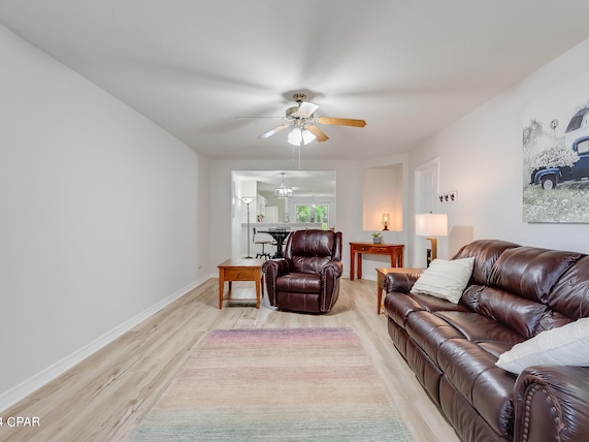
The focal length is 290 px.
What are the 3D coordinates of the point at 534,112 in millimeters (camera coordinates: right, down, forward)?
(1980, -896, 2353)

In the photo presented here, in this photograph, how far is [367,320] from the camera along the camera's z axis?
338cm

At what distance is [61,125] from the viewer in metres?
2.29

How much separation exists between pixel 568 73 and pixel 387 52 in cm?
133

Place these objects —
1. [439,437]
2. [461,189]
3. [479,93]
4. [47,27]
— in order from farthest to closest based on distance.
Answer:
[461,189] > [479,93] > [47,27] > [439,437]

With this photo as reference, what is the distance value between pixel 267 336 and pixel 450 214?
2.78 meters

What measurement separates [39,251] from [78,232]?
1.26ft

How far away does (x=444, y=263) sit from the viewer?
8.88 ft

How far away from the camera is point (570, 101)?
2.04 metres

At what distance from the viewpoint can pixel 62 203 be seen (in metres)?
2.30

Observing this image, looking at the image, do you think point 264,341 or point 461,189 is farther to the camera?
point 461,189

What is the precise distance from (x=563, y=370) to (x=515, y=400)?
21cm

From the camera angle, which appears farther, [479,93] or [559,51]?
[479,93]

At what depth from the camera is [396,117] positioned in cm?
346

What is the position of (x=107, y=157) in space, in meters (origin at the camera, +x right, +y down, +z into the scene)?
(-1.85, -0.63, 2.84)

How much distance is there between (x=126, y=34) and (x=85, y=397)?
245 cm

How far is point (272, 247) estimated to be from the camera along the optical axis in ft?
30.4

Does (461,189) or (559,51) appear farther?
(461,189)

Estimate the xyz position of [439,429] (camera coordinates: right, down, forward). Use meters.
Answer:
(0.83, 1.19, 1.63)

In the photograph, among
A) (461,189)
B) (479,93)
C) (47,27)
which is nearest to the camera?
(47,27)

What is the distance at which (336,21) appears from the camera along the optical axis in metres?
1.80

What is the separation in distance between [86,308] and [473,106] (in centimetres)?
435

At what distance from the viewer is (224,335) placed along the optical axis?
295 cm
